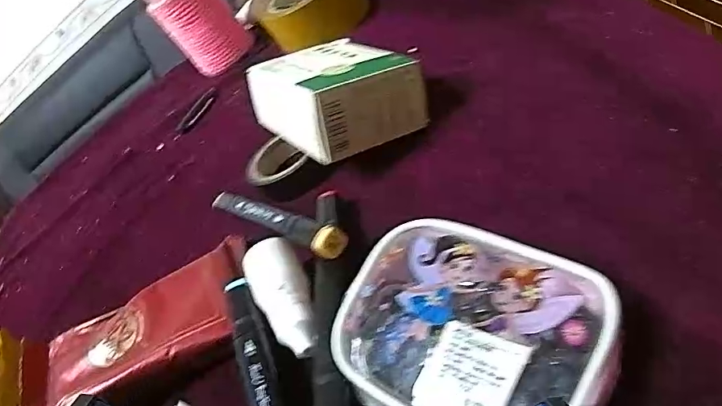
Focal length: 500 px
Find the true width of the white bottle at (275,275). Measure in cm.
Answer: 2.5 centimetres.
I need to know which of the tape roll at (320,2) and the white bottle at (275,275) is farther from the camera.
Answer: The tape roll.
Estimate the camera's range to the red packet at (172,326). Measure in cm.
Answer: 25.6 centimetres.
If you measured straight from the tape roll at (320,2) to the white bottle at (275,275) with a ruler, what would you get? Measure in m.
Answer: 0.312 metres.
